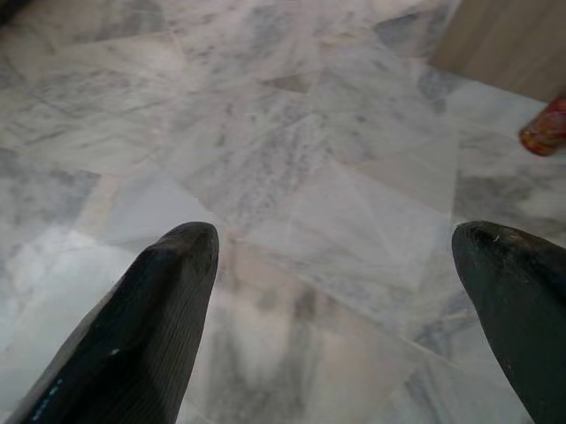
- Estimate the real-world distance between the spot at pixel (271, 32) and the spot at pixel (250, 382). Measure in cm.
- Around 98.2 cm.
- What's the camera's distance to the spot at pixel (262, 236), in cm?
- Maybe 81.7 cm.
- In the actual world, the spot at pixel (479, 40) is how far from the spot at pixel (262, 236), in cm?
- Somewhere around 80.2 cm.
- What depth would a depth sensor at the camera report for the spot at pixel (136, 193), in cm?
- I'd estimate 84.4 cm.
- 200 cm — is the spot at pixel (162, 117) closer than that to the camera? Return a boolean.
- true
